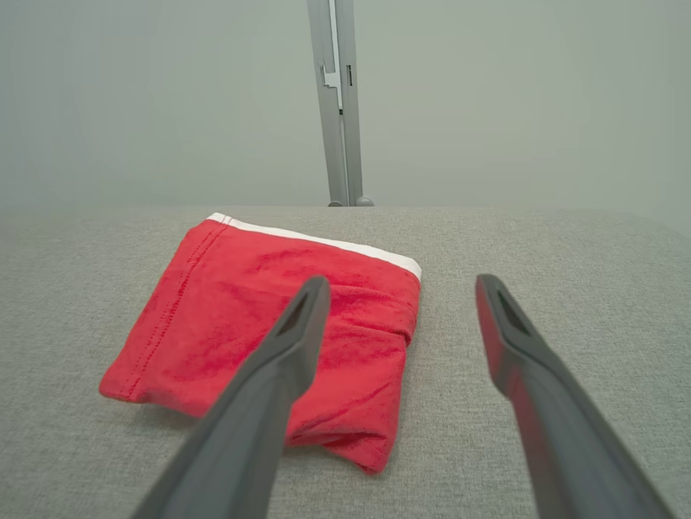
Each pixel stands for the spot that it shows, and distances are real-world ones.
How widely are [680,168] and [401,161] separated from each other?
49.5cm

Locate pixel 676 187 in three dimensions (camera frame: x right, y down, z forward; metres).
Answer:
(0.598, -0.131, 0.591)

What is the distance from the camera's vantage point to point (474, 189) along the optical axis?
0.646m

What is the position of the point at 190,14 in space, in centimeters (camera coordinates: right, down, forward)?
(-23.4, -37.1, 57.0)

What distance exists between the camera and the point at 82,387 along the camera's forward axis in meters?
0.245

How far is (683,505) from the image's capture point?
0.514 ft

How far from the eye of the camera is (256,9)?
552 millimetres

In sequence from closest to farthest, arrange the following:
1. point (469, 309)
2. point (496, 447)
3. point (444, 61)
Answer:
point (496, 447), point (469, 309), point (444, 61)

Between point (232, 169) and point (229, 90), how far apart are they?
0.137 m

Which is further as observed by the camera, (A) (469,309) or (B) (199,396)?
(A) (469,309)

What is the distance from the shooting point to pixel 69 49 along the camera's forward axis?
2.050 feet

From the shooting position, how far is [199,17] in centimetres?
57.0

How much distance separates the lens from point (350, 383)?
0.199 m

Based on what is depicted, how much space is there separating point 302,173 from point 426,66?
27.9 centimetres

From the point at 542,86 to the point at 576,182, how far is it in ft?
0.606

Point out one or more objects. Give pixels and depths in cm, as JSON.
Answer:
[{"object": "garment", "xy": [208, 327], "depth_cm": 21.6}]

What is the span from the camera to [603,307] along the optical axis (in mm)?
268

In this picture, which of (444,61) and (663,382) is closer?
(663,382)
